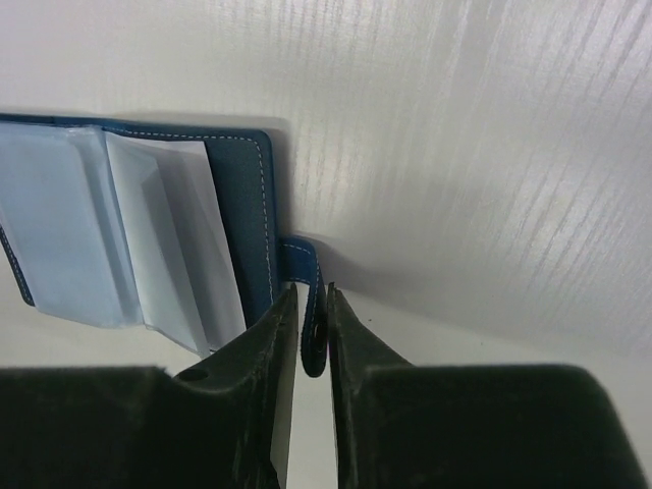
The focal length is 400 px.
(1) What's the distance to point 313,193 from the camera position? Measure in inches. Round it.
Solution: Around 6 in.
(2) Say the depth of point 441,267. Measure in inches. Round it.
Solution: Looks like 6 in.
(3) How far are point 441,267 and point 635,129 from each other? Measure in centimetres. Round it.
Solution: Looks like 7 cm.
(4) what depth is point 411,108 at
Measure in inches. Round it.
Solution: Looks like 5 in.
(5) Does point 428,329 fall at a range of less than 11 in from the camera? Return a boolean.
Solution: True
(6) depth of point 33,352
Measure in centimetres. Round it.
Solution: Close to 25 cm.
